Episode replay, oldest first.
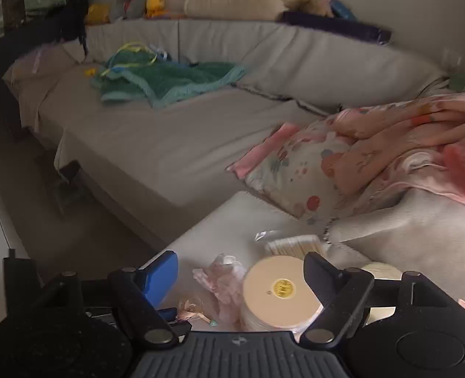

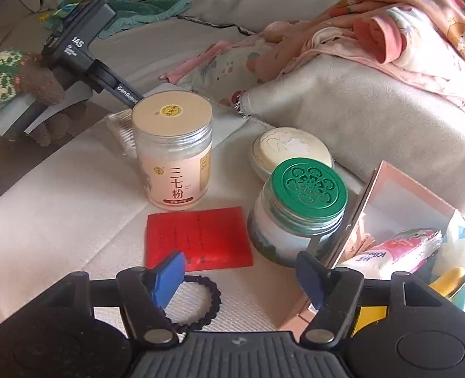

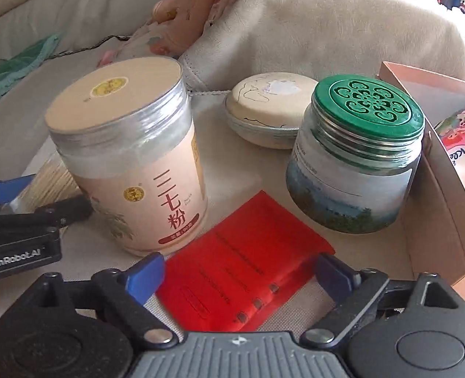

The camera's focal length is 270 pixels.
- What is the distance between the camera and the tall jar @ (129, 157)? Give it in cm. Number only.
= 11.0
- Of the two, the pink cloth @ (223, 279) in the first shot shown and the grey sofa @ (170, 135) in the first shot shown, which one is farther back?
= grey sofa
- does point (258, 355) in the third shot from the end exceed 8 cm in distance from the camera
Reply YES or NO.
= NO
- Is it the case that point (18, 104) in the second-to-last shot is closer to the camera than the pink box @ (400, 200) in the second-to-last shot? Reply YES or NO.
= YES
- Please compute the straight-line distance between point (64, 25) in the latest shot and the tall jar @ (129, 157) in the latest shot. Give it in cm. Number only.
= 97.1
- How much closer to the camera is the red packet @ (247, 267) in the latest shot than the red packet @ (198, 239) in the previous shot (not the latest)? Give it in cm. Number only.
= 10.6
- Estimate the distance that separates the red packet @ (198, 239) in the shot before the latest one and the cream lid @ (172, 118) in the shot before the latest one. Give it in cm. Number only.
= 11.7
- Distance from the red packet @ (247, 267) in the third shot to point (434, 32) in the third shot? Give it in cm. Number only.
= 30.5
